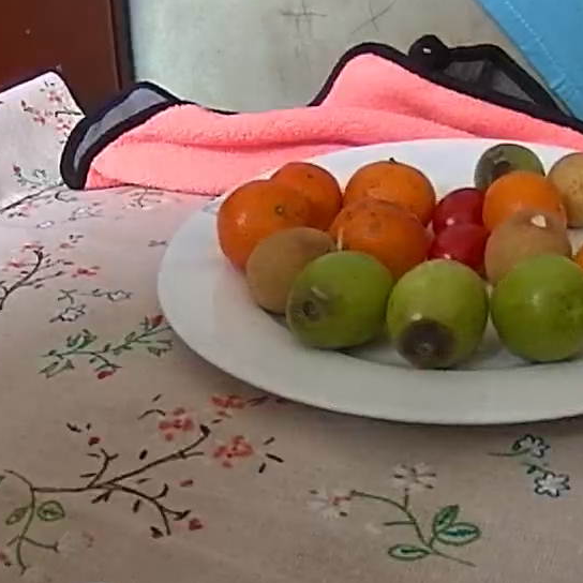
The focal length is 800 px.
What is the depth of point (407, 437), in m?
0.205
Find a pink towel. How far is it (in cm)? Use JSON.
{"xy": [375, 102], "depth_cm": 36.4}
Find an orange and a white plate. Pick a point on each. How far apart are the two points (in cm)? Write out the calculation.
Orange: at (256, 209), depth: about 25.6 cm
White plate: at (203, 296), depth: about 24.4 cm
Gap in the image plane: about 3.4 cm
Depth gap = 25.6 - 24.4 = 1.2 cm
Total distance = sqrt(gap in the image plane^2 + depth gap^2) = sqrt(3.4^2 + 1.2^2) = 3.6 cm
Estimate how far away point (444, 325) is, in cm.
21.0
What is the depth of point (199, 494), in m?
0.187
